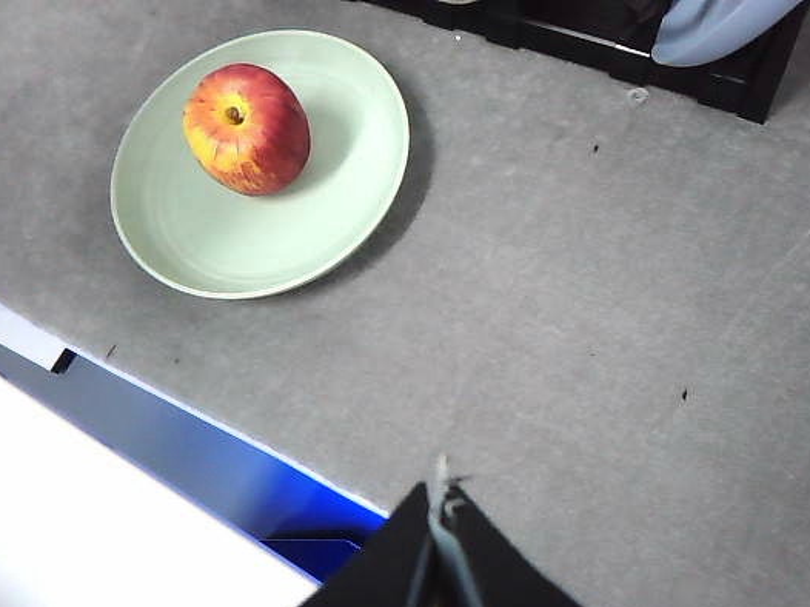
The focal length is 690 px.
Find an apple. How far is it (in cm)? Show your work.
Pixel: (247, 128)
Edge pixels: (205, 172), (288, 89)
Span in pixels = √((288 − 205)² + (172 − 89)²) = 117 px
Actual span ≈ 6.9 cm
Distance from the camera = focal length × actual span / span in pixels = 690 × 6.9 / 117 = 40.7 cm
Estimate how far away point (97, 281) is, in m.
0.464
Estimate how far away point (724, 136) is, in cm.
42.1
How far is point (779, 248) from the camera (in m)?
0.392
